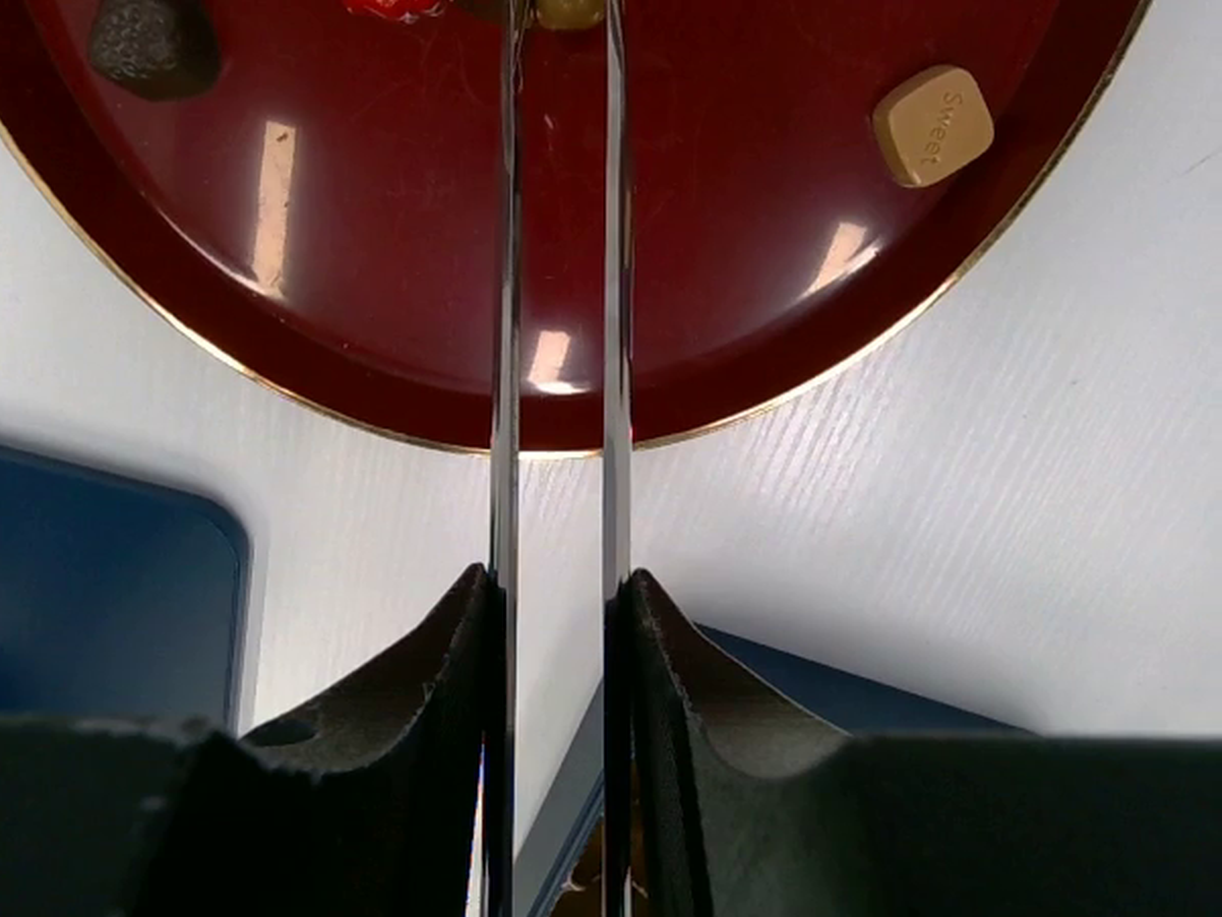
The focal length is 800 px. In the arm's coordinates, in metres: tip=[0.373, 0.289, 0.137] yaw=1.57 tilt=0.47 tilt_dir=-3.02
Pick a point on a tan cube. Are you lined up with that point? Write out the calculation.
Tan cube: at (934, 127)
Going straight down, the gripper lands at: (587, 407)
Offset right in the image ≈ 0.090 m
Offset up in the image ≈ 0.080 m
Image right, in the arm's axes = (cos(yaw), sin(yaw)) = (cos(1.57), sin(1.57)) = (0.001, 1.000)
Image up, in the arm's axes = (-sin(yaw), cos(yaw)) = (-1.000, 0.001)
Move = offset right × image right + offset up × image up = 0.090 × (0.001, 1.000) + 0.080 × (-1.000, 0.001) = (-0.080, 0.090) m
Goal = tip + move = (0.373, 0.289) + (-0.080, 0.090) = (0.293, 0.379) m
Distance to move = √((-0.080)² + 0.090²) = 0.120 m
Lined up (within 0.02 m)? 0.120 ≥ 0.02, so no
